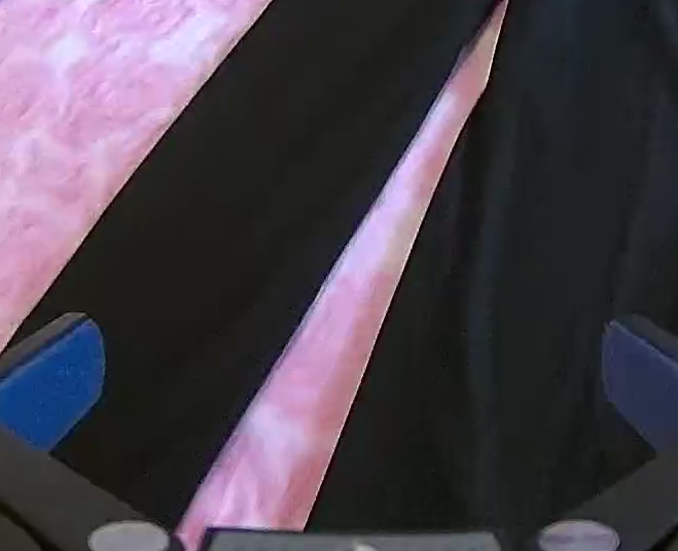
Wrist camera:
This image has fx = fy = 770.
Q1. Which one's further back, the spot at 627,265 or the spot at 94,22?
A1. The spot at 94,22.

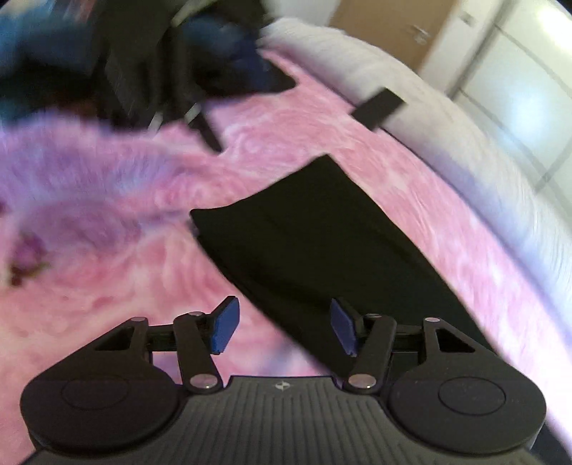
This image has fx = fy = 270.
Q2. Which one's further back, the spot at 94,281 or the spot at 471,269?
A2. The spot at 471,269.

